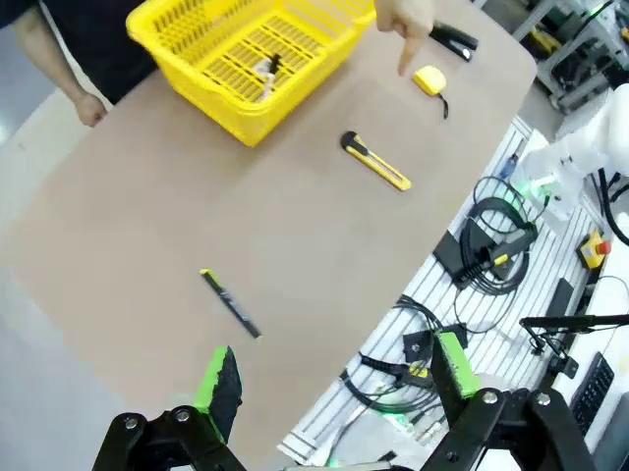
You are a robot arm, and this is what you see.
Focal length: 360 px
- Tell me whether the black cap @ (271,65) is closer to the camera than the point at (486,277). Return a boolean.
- true
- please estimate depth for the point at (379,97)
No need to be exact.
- Estimated at 63cm.
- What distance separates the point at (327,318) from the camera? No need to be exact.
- The point at (327,318) sits about 54cm away.
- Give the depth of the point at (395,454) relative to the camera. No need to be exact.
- About 54cm.
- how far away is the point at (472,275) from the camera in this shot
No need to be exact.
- Its depth is about 72cm.
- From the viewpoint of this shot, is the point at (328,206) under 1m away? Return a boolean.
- true
